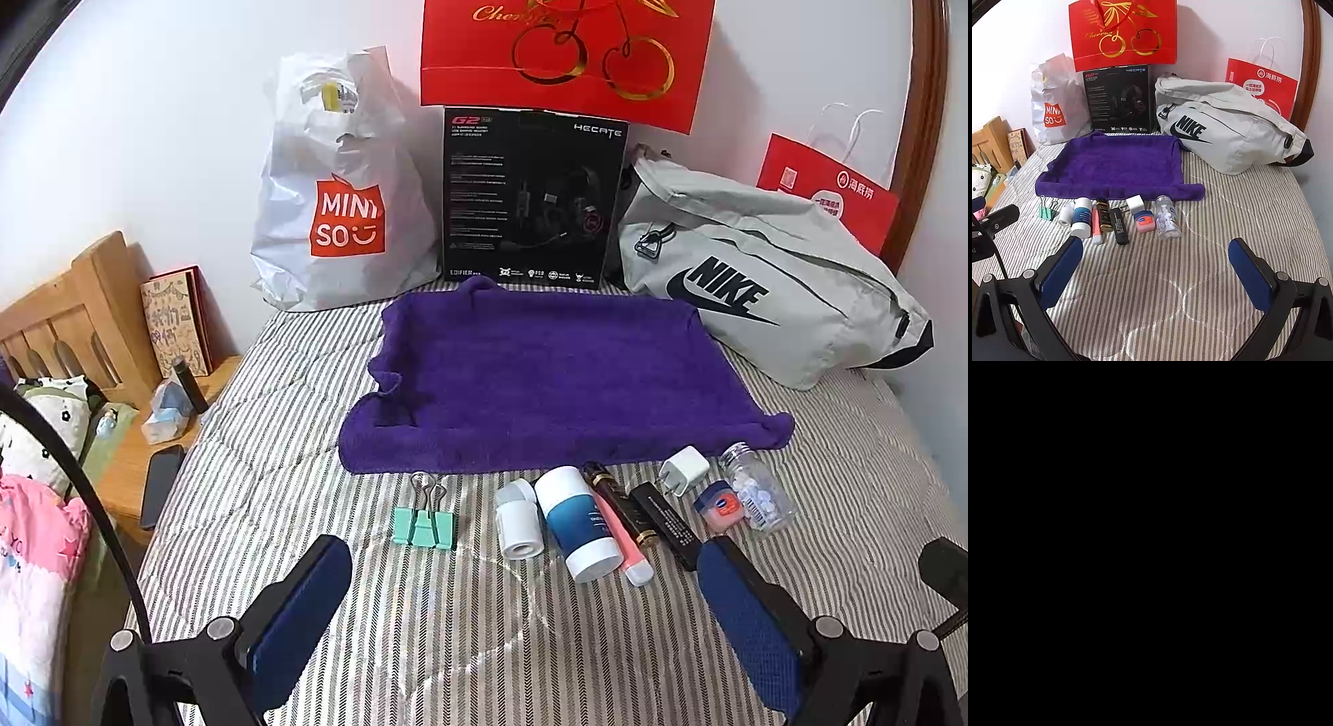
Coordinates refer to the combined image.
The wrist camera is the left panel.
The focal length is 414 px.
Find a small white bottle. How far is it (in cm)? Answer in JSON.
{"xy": [519, 528], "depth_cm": 26.0}
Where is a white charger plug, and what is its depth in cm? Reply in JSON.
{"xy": [683, 469], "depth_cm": 30.3}
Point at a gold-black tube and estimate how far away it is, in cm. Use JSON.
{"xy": [615, 502], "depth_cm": 28.9}
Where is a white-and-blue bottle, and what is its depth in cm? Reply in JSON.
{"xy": [579, 526], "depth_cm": 25.4}
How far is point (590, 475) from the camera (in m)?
0.308
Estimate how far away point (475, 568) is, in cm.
26.4
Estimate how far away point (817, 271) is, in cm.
35.4
